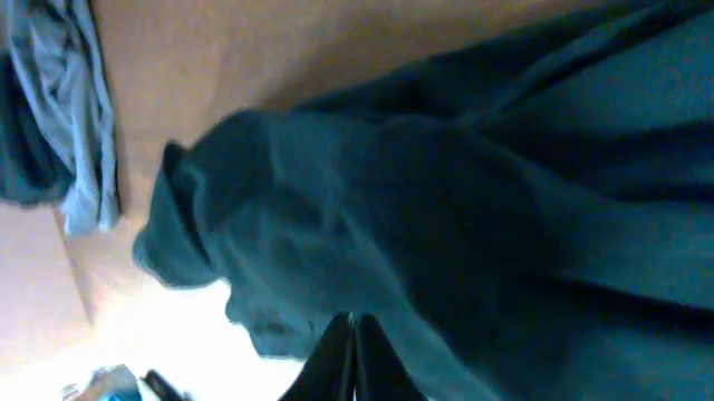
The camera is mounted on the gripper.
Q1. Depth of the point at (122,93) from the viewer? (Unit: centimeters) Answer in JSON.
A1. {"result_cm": 34.6}

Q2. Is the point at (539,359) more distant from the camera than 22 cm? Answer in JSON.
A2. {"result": false}

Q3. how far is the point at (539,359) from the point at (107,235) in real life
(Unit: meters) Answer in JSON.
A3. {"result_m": 0.567}

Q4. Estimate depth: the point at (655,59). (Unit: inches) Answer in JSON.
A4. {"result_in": 3.5}

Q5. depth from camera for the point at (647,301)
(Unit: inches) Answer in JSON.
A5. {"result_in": 3.8}

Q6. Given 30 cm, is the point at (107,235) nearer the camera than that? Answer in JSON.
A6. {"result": false}

